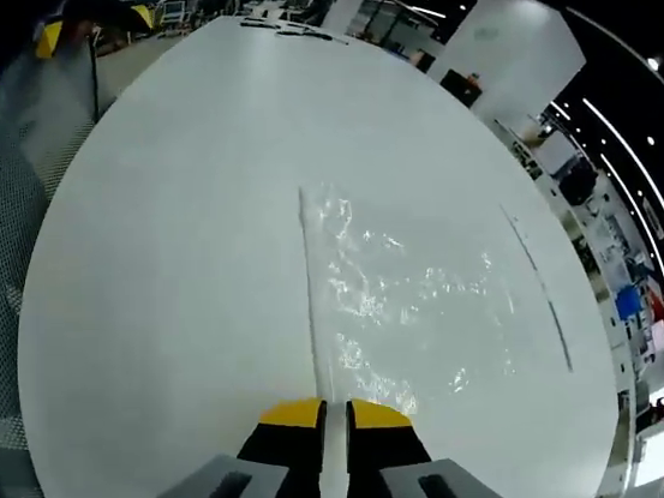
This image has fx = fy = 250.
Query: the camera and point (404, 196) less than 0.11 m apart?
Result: No
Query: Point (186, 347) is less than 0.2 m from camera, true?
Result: Yes
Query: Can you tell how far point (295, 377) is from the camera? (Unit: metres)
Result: 0.118 m
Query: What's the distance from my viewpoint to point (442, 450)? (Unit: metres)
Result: 0.115 m
